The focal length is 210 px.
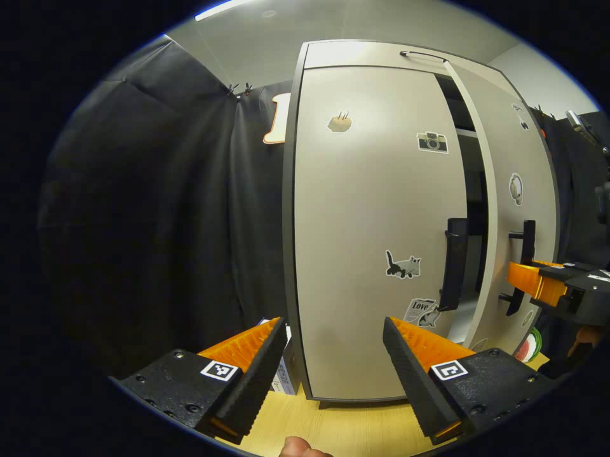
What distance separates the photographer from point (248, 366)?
0.076m

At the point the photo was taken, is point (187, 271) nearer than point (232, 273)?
Yes

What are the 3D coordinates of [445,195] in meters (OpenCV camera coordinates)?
(0.183, -0.052, 0.219)

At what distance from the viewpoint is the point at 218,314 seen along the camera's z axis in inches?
20.71

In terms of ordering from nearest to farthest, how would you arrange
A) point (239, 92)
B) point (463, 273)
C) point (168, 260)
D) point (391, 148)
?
point (463, 273) < point (391, 148) < point (168, 260) < point (239, 92)

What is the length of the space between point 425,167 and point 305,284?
0.799 ft

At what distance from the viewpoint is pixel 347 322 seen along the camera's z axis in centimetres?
26.2

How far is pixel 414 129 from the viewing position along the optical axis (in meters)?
0.222

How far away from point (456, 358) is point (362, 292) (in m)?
0.195

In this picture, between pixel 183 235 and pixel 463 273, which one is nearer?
pixel 463 273

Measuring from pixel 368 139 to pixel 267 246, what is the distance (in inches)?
18.22

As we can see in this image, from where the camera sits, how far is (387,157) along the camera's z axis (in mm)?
234

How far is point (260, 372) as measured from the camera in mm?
78

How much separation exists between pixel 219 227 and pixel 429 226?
55.5 centimetres

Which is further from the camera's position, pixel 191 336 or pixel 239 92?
pixel 239 92

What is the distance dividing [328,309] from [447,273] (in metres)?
0.169

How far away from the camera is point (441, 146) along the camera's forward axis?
0.704 ft

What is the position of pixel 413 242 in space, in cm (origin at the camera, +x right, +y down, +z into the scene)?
(14.0, 2.0, 23.4)

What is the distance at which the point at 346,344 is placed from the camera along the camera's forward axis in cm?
26.6

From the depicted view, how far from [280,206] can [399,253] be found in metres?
0.419

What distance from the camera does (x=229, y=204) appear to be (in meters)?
0.637

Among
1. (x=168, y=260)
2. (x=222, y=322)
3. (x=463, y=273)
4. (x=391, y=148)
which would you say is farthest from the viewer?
(x=222, y=322)

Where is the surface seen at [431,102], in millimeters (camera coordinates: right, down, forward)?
(184, -227, 210)
